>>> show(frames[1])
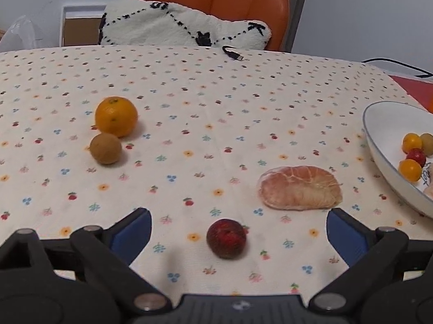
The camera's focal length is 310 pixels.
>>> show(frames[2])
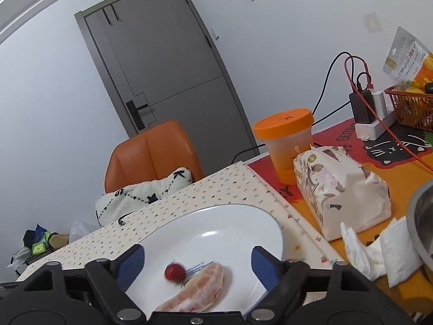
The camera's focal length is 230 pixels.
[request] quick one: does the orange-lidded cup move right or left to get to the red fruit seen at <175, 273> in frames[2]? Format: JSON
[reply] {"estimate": "left"}
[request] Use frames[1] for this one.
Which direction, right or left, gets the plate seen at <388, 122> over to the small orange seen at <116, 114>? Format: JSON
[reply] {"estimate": "left"}
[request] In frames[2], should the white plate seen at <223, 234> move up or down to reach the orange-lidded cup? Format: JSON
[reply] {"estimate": "up"}
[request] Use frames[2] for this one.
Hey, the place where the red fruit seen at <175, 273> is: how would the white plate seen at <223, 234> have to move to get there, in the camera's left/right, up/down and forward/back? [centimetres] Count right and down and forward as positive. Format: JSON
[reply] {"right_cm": -5.5, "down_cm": 3.6, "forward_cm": -3.7}
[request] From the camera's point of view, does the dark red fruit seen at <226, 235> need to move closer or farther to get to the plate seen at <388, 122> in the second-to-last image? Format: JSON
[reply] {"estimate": "farther"}
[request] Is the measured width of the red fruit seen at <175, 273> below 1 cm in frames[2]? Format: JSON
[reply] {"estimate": false}
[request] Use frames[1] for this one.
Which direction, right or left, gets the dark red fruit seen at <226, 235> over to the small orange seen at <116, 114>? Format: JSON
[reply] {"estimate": "left"}
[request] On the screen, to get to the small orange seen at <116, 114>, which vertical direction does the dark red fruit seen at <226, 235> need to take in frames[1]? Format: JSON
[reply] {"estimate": "up"}
